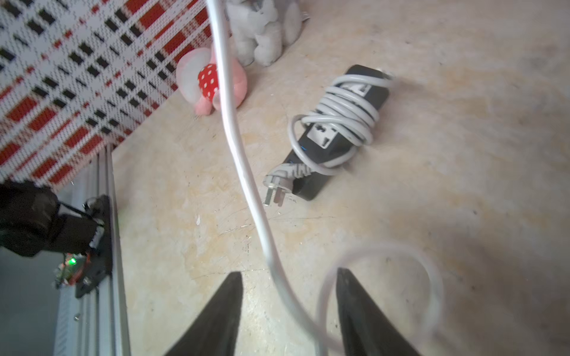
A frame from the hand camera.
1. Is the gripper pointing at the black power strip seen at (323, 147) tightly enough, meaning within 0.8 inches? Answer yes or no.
No.
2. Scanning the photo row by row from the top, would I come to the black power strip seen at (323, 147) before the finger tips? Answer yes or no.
Yes.
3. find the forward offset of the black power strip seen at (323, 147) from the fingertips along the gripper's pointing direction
About 16 centimetres along the axis.
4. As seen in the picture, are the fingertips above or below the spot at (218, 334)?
In the picture, the fingertips are above the spot at (218, 334).
